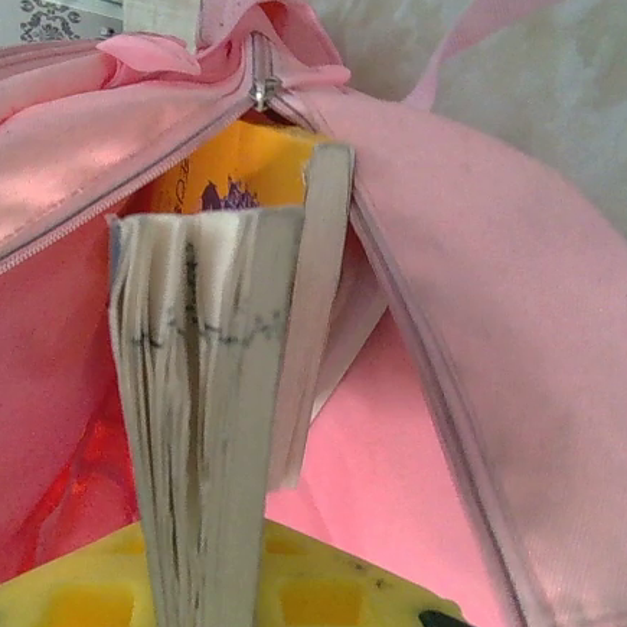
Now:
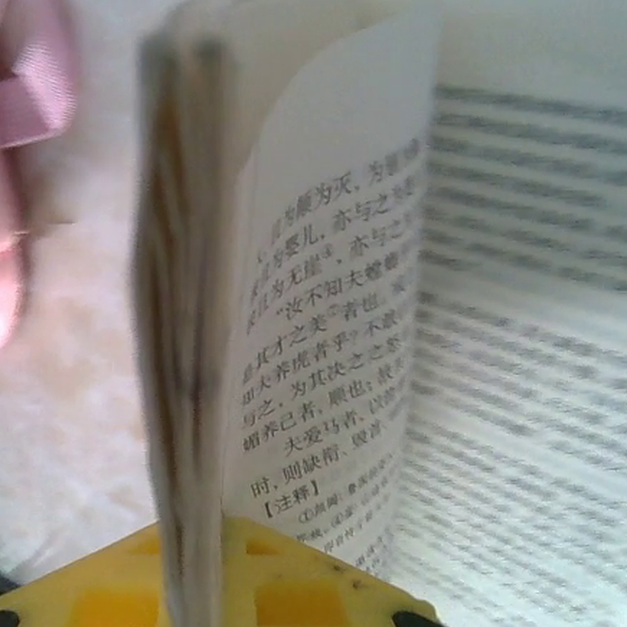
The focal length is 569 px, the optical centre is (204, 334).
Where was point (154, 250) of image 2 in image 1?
moved
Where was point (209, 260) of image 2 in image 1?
moved
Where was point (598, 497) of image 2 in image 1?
out of view
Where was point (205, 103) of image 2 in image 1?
moved
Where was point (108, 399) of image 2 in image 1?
out of view
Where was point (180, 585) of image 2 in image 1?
on the gripper
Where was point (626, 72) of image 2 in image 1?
out of view
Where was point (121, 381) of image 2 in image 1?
out of view
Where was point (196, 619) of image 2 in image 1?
on the gripper
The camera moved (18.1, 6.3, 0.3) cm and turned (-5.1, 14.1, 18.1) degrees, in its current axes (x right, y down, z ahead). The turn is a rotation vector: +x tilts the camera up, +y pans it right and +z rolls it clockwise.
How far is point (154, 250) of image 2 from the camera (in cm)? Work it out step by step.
Match in image 1: it moved, so can't triangulate
Depth by eye ~ 7.5 cm
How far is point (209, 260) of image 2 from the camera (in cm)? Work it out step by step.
Match in image 1: it moved, so can't triangulate
Depth by eye ~ 7.6 cm
